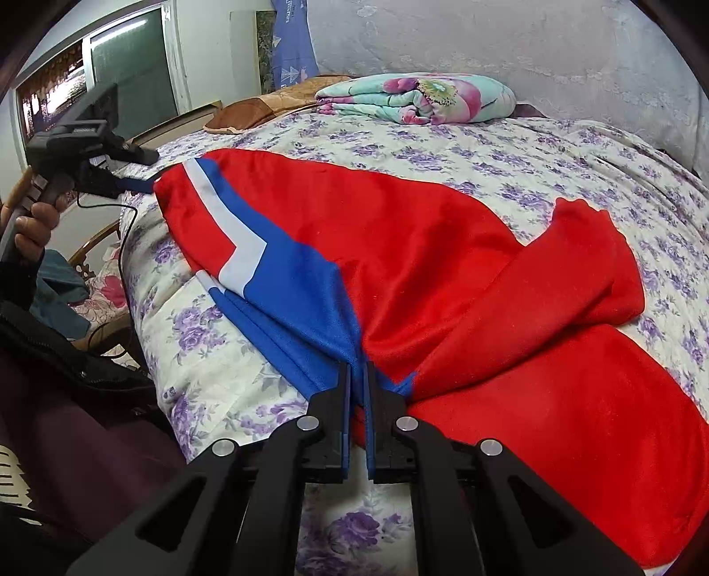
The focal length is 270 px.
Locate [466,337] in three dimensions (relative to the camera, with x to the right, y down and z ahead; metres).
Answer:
(0.050, 0.016, 0.115)

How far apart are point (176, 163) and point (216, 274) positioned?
54.7 cm

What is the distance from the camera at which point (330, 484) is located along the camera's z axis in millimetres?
89

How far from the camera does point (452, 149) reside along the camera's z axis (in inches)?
14.43

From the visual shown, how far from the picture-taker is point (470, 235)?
17.3 centimetres

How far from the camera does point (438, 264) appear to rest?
157 mm

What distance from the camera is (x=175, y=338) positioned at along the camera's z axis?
0.156 metres

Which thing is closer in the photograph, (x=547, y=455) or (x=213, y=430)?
(x=547, y=455)

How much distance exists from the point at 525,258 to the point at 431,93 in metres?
0.474

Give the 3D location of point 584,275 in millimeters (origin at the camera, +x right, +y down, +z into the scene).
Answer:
(137, -15, 121)

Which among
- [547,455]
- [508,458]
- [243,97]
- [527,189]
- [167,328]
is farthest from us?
[243,97]

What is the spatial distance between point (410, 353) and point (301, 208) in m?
0.150

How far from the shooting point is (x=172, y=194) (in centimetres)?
23.2

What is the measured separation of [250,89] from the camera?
1.270 metres

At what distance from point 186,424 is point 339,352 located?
0.309 ft

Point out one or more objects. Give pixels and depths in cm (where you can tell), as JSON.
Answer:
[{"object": "pale wall", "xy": [487, 40]}, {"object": "purple-flowered bedspread", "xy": [509, 150], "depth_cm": 38.9}, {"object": "folded floral blanket", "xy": [416, 97], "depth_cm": 43.2}, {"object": "window", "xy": [129, 66]}]

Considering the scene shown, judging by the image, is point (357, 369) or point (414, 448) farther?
point (357, 369)

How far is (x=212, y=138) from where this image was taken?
632 mm
